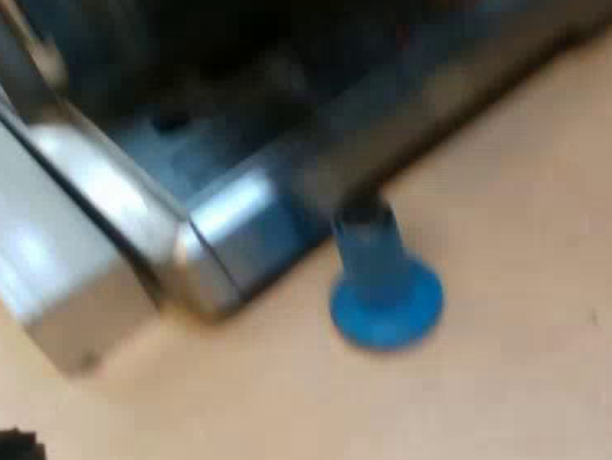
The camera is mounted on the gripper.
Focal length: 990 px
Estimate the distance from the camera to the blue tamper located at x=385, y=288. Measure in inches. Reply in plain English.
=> The photo places the blue tamper located at x=385, y=288 at a depth of 16.0 inches.
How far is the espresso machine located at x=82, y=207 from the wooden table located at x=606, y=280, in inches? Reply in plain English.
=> Measured point to point, the espresso machine located at x=82, y=207 and the wooden table located at x=606, y=280 are 9.4 inches apart.
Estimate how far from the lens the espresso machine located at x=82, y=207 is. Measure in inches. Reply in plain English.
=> From the viewpoint of this photo, the espresso machine located at x=82, y=207 is 18.3 inches away.
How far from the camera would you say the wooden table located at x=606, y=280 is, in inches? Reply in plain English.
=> From where the picture was taken, the wooden table located at x=606, y=280 is about 16.8 inches away.
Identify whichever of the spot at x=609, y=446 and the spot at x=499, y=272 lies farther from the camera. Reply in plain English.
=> Of the two, the spot at x=609, y=446 and the spot at x=499, y=272, the farther is the spot at x=499, y=272.
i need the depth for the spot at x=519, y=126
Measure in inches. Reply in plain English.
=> The distance from the camera to the spot at x=519, y=126 is 19.5 inches.
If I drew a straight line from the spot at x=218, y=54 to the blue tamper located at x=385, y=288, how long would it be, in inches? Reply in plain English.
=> The blue tamper located at x=385, y=288 lies at a distance from the spot at x=218, y=54 of about 6.3 inches.
